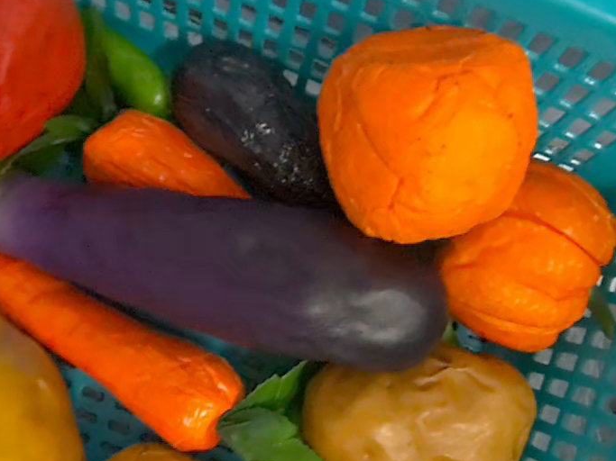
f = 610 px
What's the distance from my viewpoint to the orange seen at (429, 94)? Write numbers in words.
Seventeen centimetres
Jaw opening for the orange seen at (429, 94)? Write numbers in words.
Six centimetres
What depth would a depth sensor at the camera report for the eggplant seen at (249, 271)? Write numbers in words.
Twenty centimetres
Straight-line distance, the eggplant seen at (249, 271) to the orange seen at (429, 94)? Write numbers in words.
Eight centimetres
